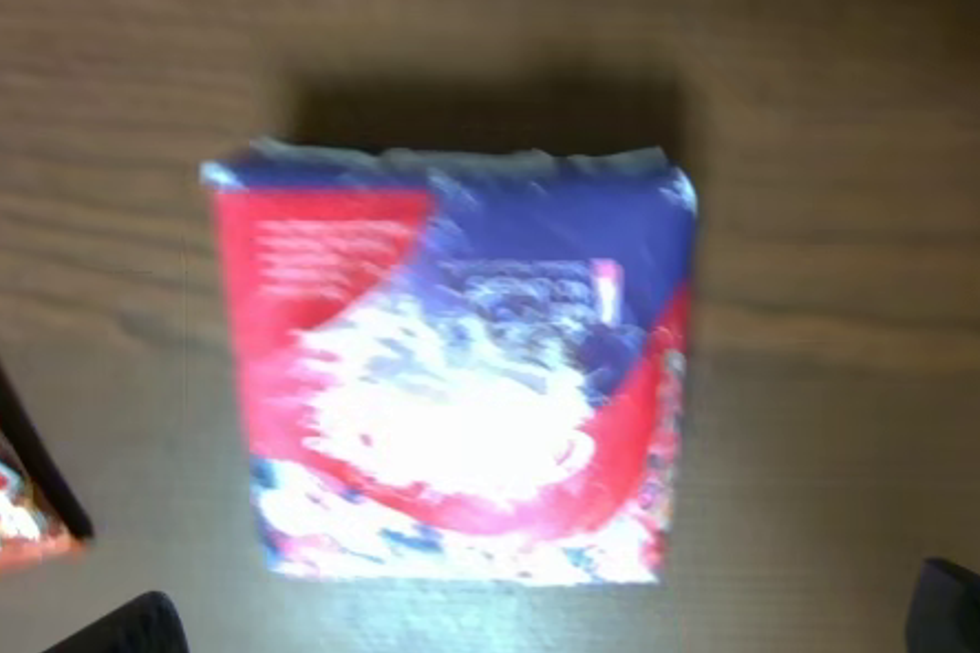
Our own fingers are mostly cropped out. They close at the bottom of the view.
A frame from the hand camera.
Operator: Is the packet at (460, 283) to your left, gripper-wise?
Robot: yes
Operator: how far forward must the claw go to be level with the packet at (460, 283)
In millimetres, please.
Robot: Roughly 109 mm ahead of the tips.
